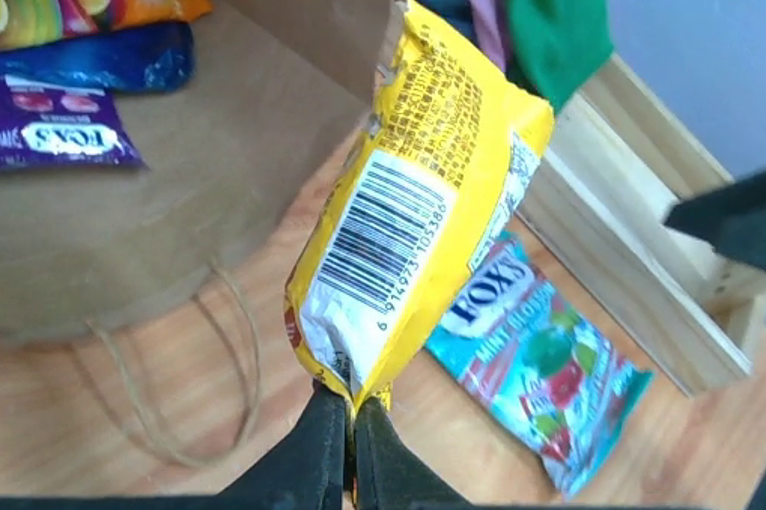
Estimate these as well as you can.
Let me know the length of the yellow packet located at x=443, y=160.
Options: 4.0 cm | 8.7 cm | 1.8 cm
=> 8.7 cm
